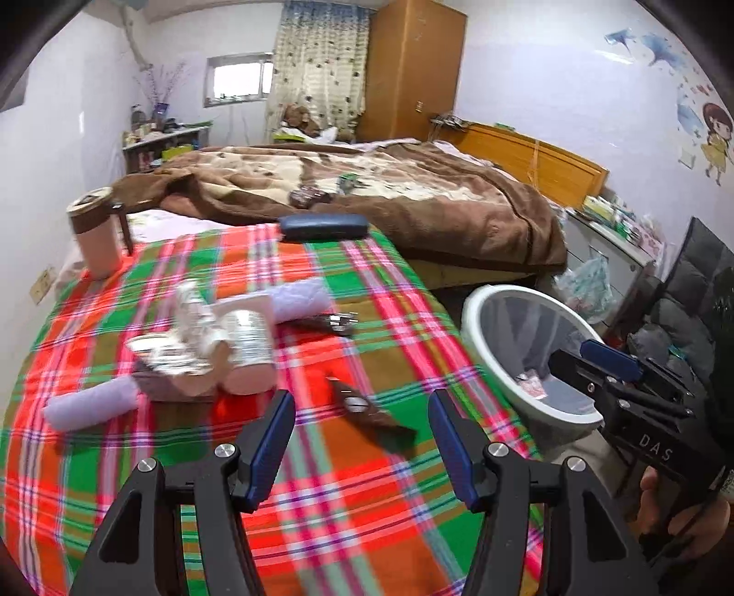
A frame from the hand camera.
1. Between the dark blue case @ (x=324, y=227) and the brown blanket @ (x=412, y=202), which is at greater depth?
The brown blanket.
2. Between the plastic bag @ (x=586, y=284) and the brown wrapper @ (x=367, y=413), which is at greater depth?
The plastic bag.
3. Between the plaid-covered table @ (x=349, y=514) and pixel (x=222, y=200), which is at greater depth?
Pixel (x=222, y=200).
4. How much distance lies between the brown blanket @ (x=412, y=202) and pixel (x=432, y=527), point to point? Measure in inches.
Approx. 30.5 inches.
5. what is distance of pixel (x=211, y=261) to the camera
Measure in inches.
Approx. 13.8 inches.
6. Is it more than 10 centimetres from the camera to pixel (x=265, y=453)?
No.
